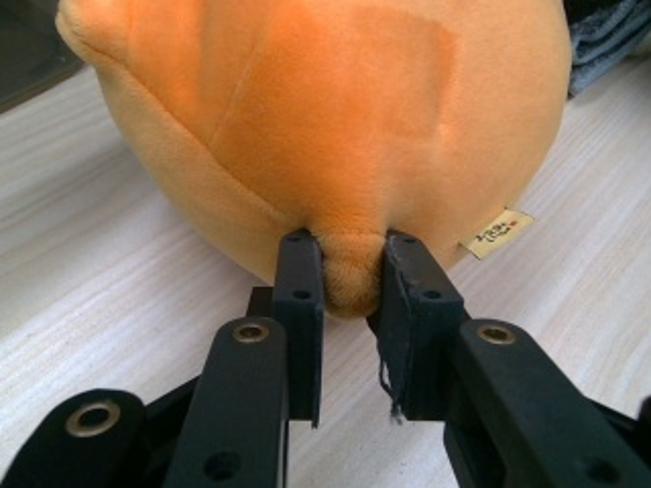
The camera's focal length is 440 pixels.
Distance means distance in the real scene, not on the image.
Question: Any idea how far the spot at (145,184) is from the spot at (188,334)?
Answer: Roughly 0.069m

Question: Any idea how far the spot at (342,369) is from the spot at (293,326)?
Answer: Roughly 0.082m

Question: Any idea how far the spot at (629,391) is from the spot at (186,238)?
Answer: Roughly 0.171m

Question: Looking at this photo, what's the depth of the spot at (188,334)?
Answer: Roughly 0.146m

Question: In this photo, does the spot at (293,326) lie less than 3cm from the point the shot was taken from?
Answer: No

